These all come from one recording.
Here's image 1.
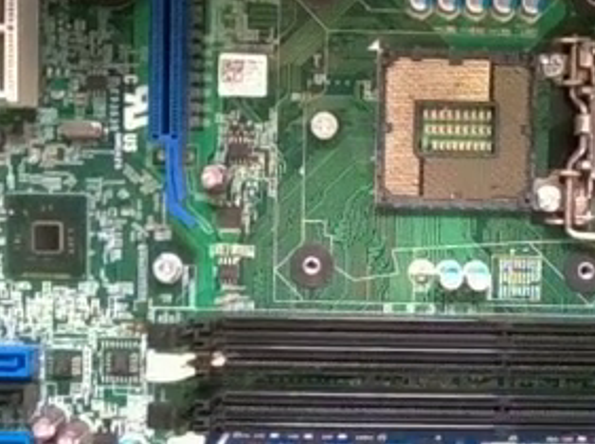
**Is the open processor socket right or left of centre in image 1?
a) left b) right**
b) right

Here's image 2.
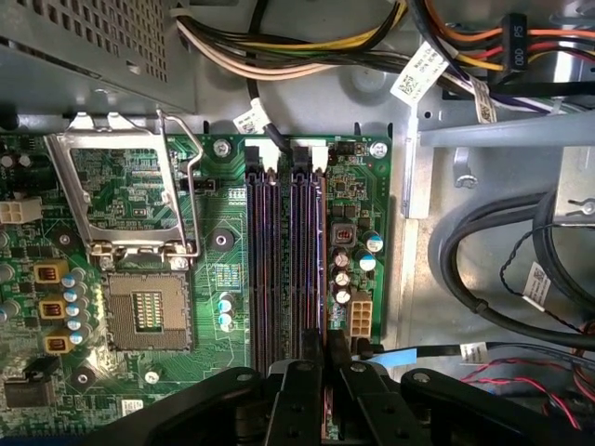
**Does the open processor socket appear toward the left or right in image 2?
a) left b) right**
a) left

